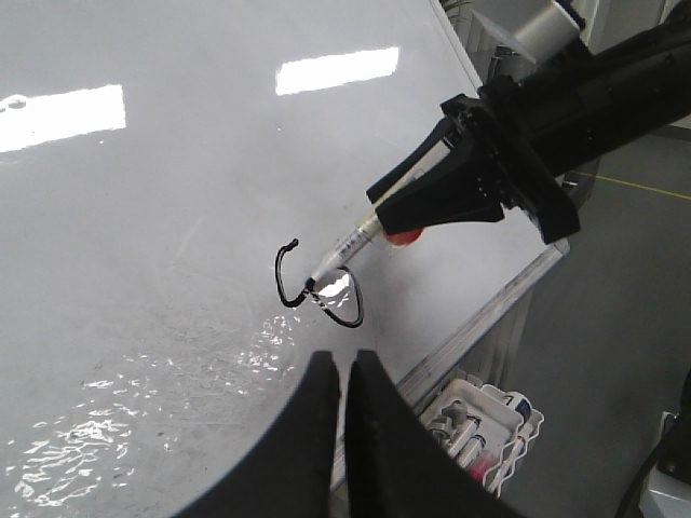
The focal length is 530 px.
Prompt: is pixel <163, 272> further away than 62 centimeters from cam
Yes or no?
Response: no

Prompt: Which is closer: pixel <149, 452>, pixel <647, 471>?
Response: pixel <149, 452>

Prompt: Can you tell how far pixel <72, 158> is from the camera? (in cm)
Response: 28.5 centimeters

